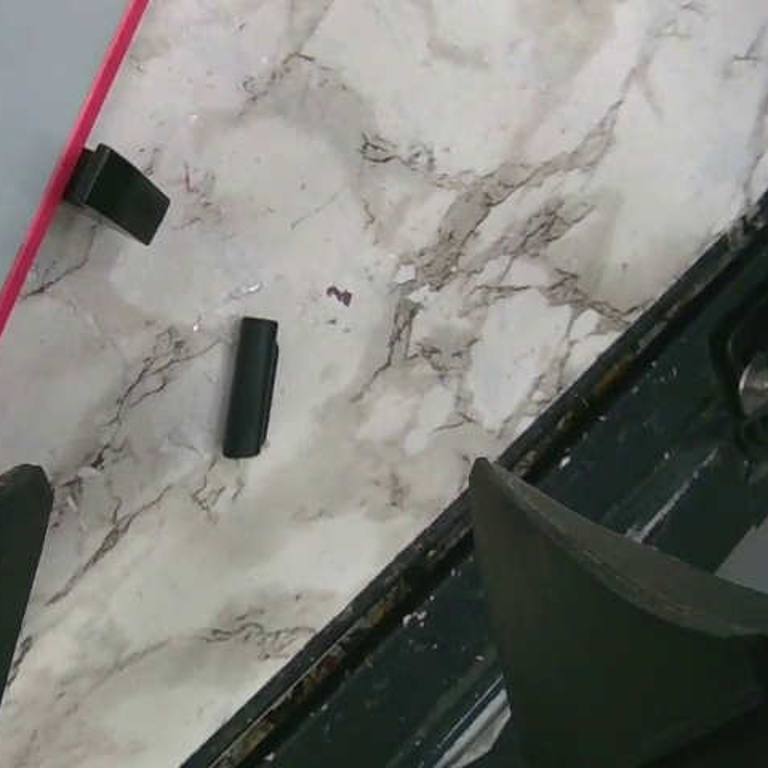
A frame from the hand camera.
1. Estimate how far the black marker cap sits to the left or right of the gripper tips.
Just about 0.003 metres left.
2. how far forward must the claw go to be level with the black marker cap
0.051 metres along the approach axis.
